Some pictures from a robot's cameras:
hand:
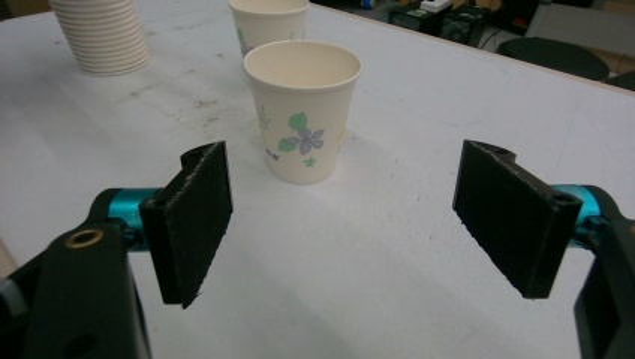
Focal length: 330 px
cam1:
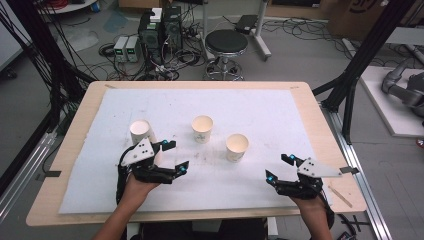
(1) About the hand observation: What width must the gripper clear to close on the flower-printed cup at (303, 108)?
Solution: around 5.8 cm
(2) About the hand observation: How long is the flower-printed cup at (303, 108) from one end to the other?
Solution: around 9.9 cm
